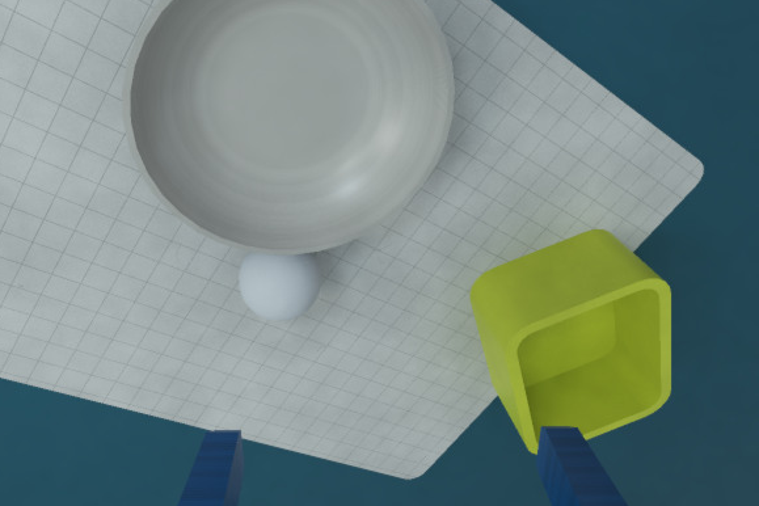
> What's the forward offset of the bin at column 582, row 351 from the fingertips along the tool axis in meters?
About 0.243 metres
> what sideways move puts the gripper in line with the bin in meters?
0.162 metres right
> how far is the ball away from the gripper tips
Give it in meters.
About 0.160 metres
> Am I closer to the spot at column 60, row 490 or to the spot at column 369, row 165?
The spot at column 369, row 165
